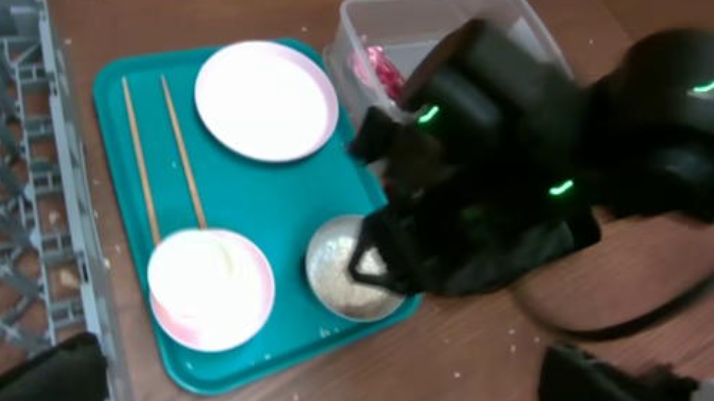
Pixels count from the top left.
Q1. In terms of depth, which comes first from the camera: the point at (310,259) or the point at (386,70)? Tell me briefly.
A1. The point at (310,259), by the look of it.

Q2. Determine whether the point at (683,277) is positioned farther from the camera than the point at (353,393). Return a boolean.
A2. true

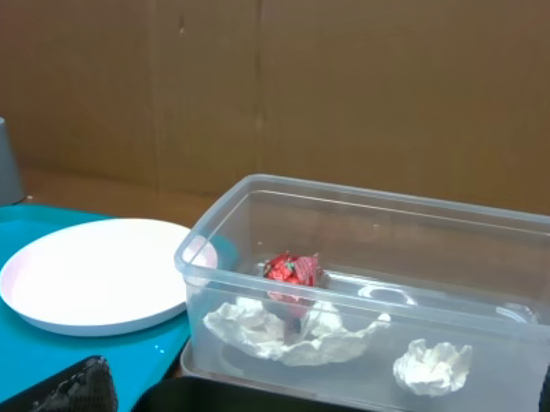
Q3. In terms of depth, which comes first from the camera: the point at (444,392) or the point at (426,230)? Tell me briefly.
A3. The point at (444,392), by the look of it.

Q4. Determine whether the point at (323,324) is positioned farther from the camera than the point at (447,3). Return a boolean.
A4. false

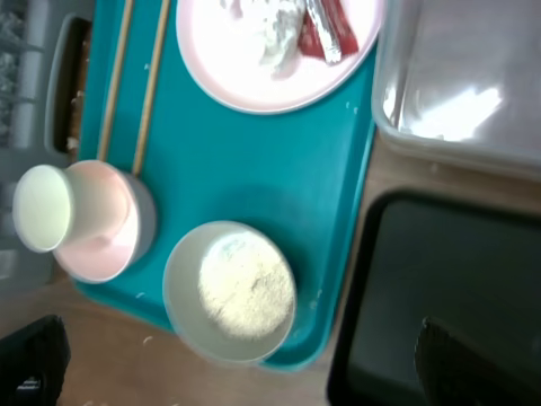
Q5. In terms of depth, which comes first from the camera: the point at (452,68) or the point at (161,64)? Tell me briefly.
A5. The point at (452,68), by the look of it.

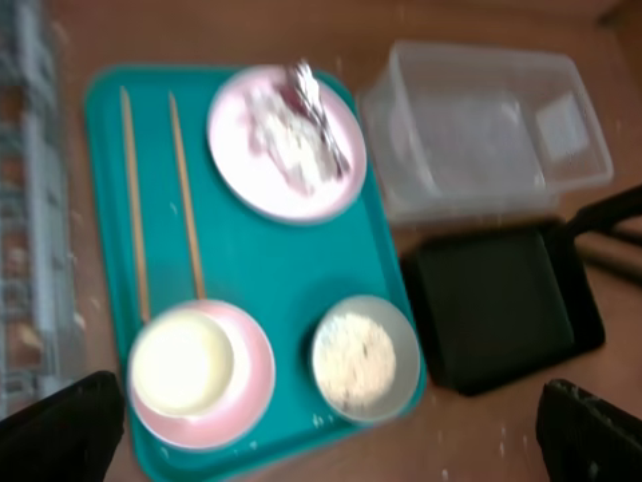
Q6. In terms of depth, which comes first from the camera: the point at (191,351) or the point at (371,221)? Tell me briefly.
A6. The point at (191,351), by the look of it.

